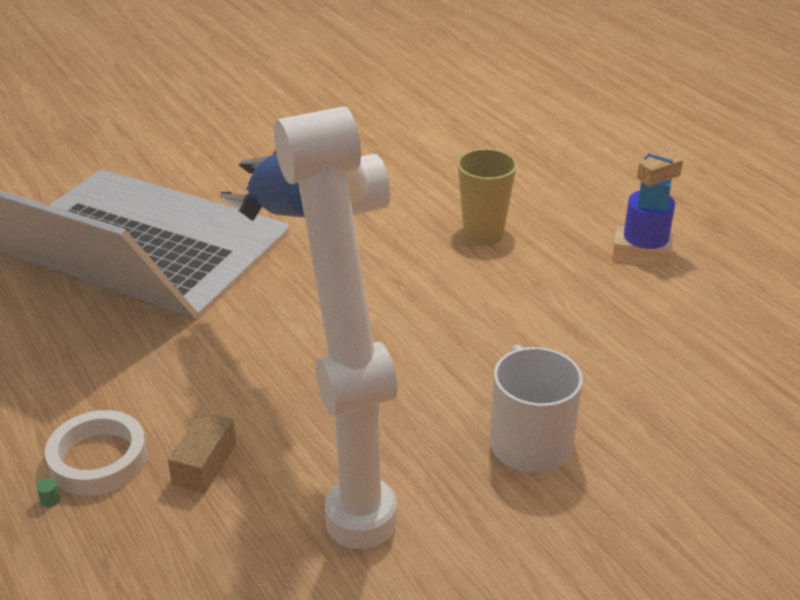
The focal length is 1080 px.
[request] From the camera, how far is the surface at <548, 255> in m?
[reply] 1.45
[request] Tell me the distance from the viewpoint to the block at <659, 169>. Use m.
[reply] 1.35
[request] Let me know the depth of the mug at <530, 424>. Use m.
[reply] 1.09
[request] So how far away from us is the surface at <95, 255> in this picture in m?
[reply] 1.27
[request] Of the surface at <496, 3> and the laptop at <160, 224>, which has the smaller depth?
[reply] laptop at <160, 224>
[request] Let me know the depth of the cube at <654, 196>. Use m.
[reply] 1.37
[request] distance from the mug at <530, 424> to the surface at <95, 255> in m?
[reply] 0.55
